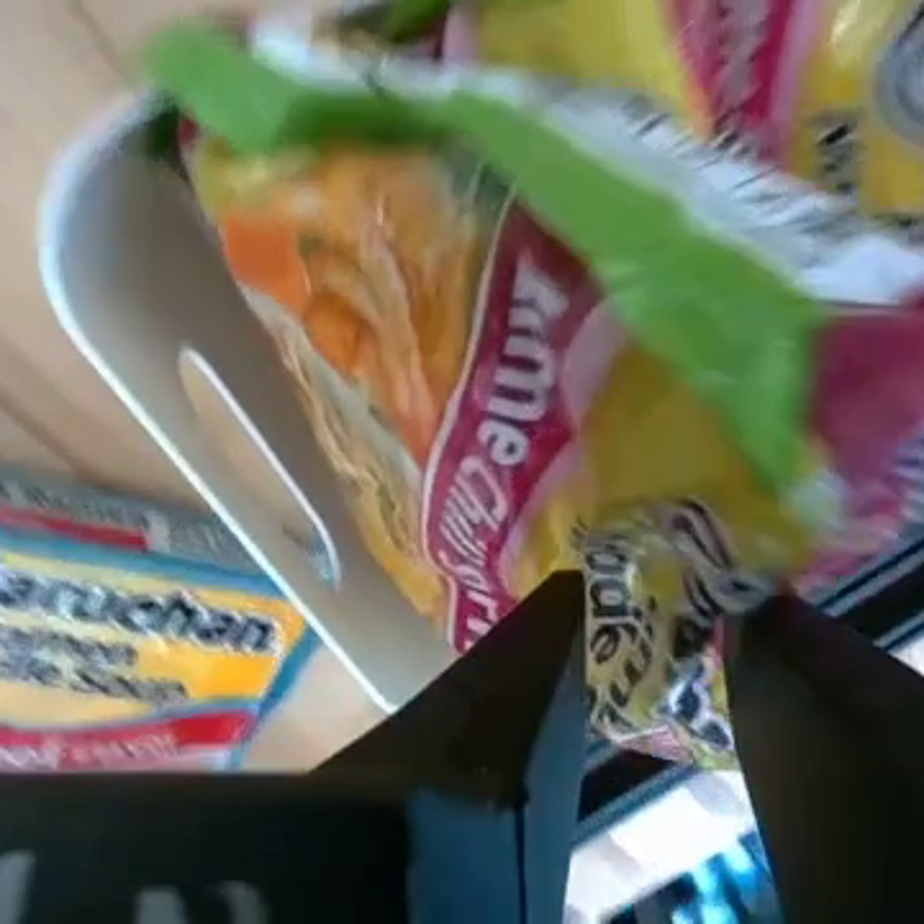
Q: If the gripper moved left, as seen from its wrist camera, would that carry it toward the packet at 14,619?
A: yes
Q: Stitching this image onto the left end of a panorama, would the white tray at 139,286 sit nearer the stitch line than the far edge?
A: no
